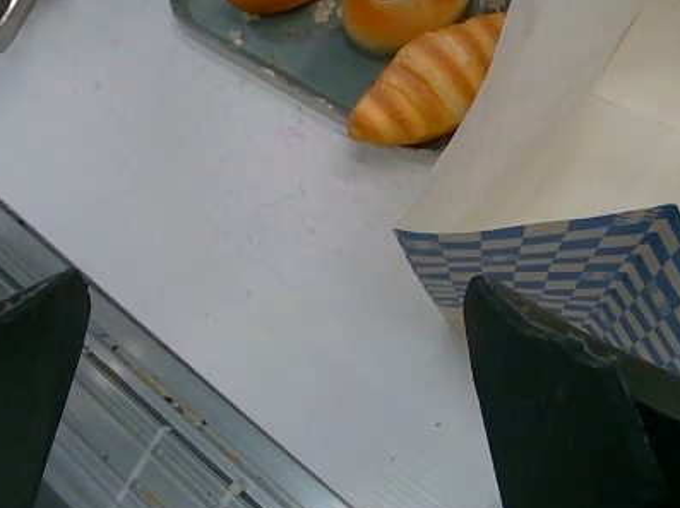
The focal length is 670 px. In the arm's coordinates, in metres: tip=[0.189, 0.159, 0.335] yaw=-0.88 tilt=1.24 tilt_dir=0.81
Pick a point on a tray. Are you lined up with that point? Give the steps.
Tray: at (298, 48)
Where the gripper would land if it went straight down: (446, 395)
Gap right in the picture ~ -0.100 m
Gap up in the picture ~ 0.272 m
Picture right, in the arm's axes = (cos(yaw), sin(yaw)) = (cos(-0.88), sin(-0.88)) = (0.637, -0.771)
Picture up, in the arm's axes = (-sin(yaw), cos(yaw)) = (0.771, 0.637)
Move = gap right * picture right + gap up * picture up = -0.100 * (0.637, -0.771) + 0.272 * (0.771, 0.637) = (0.146, 0.250) m
Target = tip + move = (0.189, 0.159) + (0.146, 0.250) = (0.335, 0.409) m
Length of the move = sqrt(0.146**2 + 0.250**2) = 0.290 m
Lined up (within 0.02 m)? 0.290 >= 0.02, so no
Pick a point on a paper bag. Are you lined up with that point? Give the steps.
Paper bag: at (662, 110)
Where the gripper would land if it went straight down: (446, 395)
Gap right in the picture ~ 0.154 m
Gap up in the picture ~ 0.180 m
Picture right, in the arm's axes = (cos(yaw), sin(yaw)) = (cos(-0.88), sin(-0.88)) = (0.637, -0.771)
Picture up, in the arm's axes = (-sin(yaw), cos(yaw)) = (0.771, 0.637)
Move = gap right * picture right + gap up * picture up = 0.154 * (0.637, -0.771) + 0.180 * (0.771, 0.637) = (0.237, -0.004) m
Target = tip + move = (0.189, 0.159) + (0.237, -0.004) = (0.426, 0.155) m
Length of the move = sqrt(0.237**2 + (-0.004)**2) = 0.237 m
Lined up (within 0.02 m)? 0.237 >= 0.02, so no
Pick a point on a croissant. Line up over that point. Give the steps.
Croissant: at (417, 101)
Where the gripper would land if it went straight down: (446, 395)
Gap right in the picture ~ -0.001 m
Gap up in the picture ~ 0.185 m
Picture right, in the arm's axes = (cos(yaw), sin(yaw)) = (cos(-0.88), sin(-0.88)) = (0.637, -0.771)
Picture up, in the arm's axes = (-sin(yaw), cos(yaw)) = (0.771, 0.637)
Move = gap right * picture right + gap up * picture up = -0.001 * (0.637, -0.771) + 0.185 * (0.771, 0.637) = (0.142, 0.119) m
Target = tip + move = (0.189, 0.159) + (0.142, 0.119) = (0.331, 0.278) m
Length of the move = sqrt(0.142**2 + 0.119**2) = 0.185 m
Lined up to begin with (within 0.02 m)? 0.185 >= 0.02, so no
